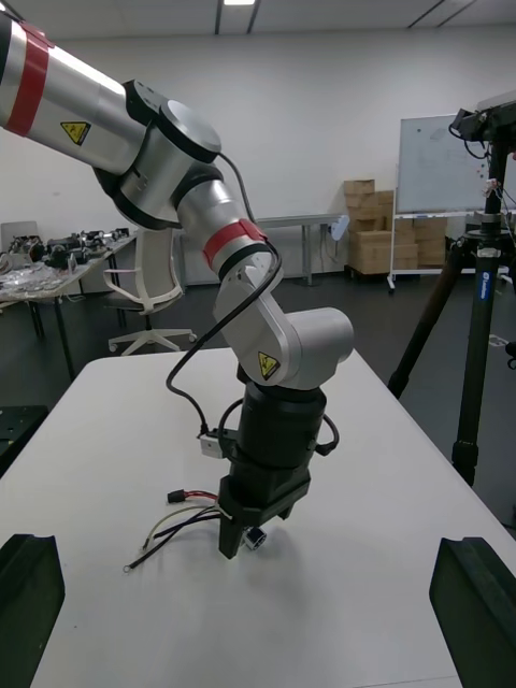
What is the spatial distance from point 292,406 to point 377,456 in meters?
0.334

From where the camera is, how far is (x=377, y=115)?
4470 millimetres

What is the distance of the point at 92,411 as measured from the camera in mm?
886

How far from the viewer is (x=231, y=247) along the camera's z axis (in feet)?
1.453

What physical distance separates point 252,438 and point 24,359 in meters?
3.188

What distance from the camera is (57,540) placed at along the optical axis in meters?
0.548

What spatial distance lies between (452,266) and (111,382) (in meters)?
0.878

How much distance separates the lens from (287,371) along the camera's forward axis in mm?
379

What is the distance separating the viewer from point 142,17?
3.807m

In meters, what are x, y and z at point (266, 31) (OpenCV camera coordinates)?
(0.141, -3.140, 4.181)

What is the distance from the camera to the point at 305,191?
4.643 meters

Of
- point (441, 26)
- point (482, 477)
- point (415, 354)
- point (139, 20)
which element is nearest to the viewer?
point (415, 354)

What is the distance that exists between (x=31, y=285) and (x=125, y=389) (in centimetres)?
172.1

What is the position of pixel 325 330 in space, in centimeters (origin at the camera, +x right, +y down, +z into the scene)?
(7.2, -1.4, 41.8)

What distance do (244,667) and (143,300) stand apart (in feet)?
8.305

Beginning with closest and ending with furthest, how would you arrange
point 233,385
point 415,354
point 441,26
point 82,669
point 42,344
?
point 82,669
point 233,385
point 415,354
point 42,344
point 441,26

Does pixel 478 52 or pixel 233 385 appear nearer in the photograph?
pixel 233 385

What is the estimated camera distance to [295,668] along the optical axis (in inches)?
15.01

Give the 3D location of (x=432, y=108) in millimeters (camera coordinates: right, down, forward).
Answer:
(1939, -2547, 4487)

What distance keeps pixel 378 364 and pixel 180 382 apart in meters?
2.002

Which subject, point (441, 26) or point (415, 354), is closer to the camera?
point (415, 354)

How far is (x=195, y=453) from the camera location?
720mm

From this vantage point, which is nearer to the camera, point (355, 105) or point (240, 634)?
point (240, 634)
